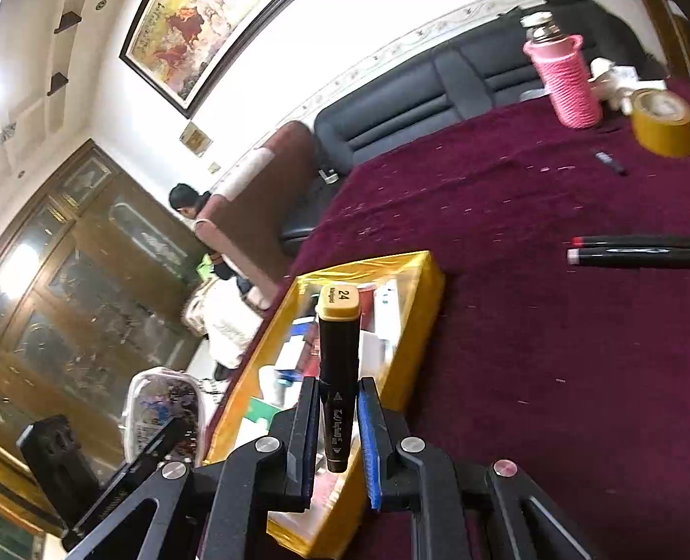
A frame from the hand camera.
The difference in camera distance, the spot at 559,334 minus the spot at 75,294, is -1894 mm.
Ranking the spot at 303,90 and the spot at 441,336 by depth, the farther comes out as the spot at 303,90.
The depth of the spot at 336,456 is 119 mm.
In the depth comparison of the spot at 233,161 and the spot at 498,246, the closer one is the spot at 498,246.
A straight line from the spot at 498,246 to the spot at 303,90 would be 1840 mm long.
